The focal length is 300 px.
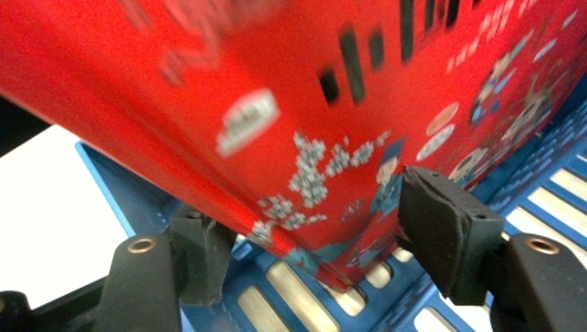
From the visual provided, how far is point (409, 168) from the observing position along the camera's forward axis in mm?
97

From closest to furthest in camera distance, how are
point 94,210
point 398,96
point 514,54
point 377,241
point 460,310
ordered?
point 398,96 → point 514,54 → point 377,241 → point 460,310 → point 94,210

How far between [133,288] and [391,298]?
0.171 meters

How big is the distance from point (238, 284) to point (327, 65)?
177 mm

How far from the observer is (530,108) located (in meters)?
0.167

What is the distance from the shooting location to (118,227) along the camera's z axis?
23.2 cm

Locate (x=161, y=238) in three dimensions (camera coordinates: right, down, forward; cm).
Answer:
(-2.8, 1.5, 6.4)

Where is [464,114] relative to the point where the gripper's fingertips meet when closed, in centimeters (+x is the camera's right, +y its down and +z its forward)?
(5.8, -2.9, 0.4)

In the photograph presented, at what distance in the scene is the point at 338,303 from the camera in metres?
0.187

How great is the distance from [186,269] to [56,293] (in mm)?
214

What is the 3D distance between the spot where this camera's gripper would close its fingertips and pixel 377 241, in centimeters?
6.2

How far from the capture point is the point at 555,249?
0.060 metres

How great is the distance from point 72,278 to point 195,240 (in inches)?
8.39

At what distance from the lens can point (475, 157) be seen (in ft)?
0.530

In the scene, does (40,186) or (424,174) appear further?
(40,186)

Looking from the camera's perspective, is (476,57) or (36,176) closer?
(476,57)

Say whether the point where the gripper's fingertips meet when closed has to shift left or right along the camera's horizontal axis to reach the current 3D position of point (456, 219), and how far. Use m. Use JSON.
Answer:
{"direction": "right", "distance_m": 0.029}

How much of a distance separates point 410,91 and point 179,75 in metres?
0.064

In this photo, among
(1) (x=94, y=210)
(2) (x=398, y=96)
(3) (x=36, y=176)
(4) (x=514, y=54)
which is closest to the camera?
(2) (x=398, y=96)

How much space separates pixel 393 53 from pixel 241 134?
0.133 feet

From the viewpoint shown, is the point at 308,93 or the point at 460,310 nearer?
the point at 308,93

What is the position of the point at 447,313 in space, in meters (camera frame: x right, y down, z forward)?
(0.092, 0.087, 0.176)

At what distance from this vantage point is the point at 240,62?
5.1 cm

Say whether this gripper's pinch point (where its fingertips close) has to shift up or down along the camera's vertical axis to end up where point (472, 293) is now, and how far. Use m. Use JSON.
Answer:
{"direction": "down", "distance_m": 0.022}

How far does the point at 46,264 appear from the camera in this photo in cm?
22.3

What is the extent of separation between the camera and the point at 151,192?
0.705ft

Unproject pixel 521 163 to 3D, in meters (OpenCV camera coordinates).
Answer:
(0.163, -0.002, 0.211)
